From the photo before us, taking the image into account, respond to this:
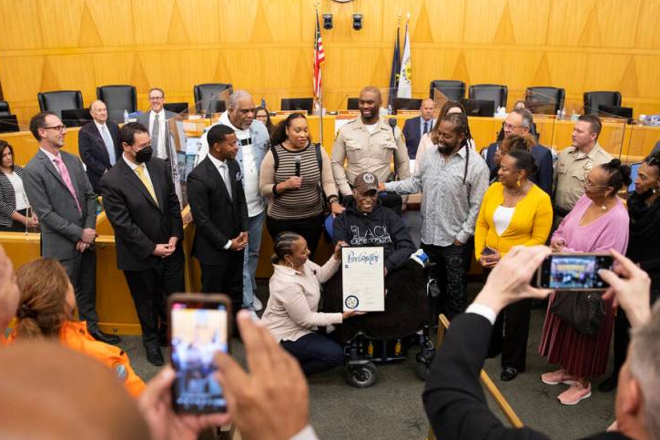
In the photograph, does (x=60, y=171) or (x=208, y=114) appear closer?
(x=60, y=171)

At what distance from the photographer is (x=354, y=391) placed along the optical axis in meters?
3.84

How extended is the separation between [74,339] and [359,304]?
6.50 ft

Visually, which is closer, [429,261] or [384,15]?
[429,261]

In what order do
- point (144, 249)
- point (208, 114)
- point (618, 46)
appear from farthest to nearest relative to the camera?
point (618, 46) → point (208, 114) → point (144, 249)

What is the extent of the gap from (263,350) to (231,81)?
11586mm

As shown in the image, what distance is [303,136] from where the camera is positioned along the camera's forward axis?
4428mm

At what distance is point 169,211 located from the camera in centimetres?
405

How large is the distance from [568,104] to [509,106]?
245cm

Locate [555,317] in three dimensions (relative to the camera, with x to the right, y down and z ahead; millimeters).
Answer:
(1563, 676, 3741)

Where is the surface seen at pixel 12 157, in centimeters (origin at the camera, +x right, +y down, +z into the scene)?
(-255, -50, 447)

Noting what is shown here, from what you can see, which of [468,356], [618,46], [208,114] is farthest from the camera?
[618,46]

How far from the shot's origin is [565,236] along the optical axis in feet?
11.7

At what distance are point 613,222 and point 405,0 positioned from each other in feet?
31.7

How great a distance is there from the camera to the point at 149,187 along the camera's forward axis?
12.8ft

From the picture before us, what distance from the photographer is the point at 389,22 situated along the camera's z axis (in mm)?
11890

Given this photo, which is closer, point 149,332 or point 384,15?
point 149,332

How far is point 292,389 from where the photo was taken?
0.81 metres

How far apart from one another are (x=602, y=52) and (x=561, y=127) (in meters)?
4.65

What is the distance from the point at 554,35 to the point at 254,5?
6.21 metres

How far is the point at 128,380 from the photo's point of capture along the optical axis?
211 centimetres

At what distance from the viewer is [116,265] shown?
4179mm

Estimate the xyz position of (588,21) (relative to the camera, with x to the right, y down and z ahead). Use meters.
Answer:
(5.19, -3.97, 11.11)
